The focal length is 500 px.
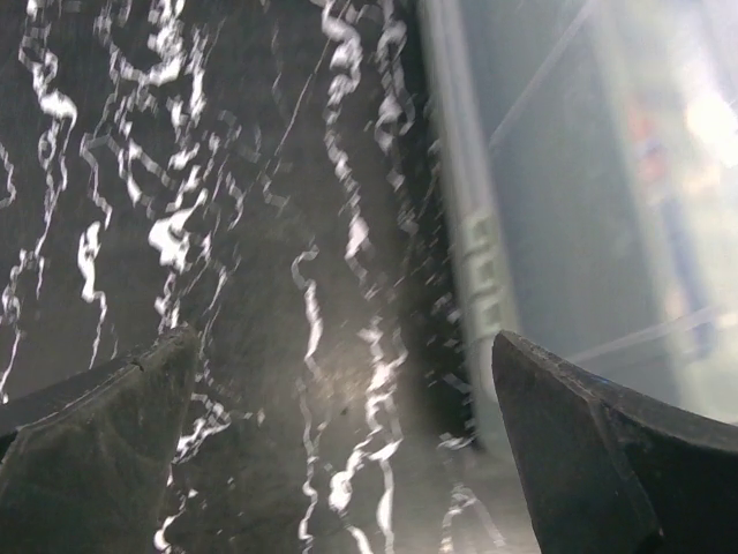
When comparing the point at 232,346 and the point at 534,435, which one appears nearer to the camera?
the point at 534,435

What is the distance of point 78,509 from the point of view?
0.084 metres

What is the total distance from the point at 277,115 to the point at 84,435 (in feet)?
1.056

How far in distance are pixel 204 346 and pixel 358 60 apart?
251mm

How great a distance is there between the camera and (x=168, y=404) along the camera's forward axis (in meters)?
0.127

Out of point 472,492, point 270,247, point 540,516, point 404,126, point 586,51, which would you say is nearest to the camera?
point 540,516

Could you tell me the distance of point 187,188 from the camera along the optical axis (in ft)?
1.125

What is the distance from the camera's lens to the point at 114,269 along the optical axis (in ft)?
1.044

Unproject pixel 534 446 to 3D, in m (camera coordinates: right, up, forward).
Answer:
(0.039, -0.040, 0.118)

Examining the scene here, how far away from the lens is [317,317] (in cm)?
32.2

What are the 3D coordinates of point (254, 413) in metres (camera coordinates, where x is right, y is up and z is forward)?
(-0.070, -0.083, 0.298)

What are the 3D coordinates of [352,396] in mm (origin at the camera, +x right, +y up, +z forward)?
(-11, -74, 308)

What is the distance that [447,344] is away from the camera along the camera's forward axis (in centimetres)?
32.6

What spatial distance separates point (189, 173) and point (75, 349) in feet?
0.453

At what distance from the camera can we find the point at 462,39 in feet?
0.810

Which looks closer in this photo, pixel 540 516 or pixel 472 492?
pixel 540 516

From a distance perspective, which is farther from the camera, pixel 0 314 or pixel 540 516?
pixel 0 314

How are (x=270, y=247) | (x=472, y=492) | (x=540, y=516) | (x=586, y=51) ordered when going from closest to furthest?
(x=540, y=516) < (x=586, y=51) < (x=472, y=492) < (x=270, y=247)

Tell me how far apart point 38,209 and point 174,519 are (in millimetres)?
221

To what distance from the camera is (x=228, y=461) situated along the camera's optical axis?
0.944 ft

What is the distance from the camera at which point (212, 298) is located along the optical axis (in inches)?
12.56

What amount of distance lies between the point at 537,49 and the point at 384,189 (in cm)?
16.4

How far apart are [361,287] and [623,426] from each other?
0.255 meters

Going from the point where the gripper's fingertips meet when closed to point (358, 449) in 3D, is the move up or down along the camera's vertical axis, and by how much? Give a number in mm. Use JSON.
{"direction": "down", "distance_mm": 84}

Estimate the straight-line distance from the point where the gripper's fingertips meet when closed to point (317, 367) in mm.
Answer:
169

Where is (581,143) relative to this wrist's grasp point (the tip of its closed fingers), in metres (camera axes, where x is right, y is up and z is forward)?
(0.087, 0.069, 0.039)

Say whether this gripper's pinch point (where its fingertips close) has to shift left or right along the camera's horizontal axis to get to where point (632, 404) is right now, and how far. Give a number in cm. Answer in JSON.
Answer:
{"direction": "right", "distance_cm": 5.6}
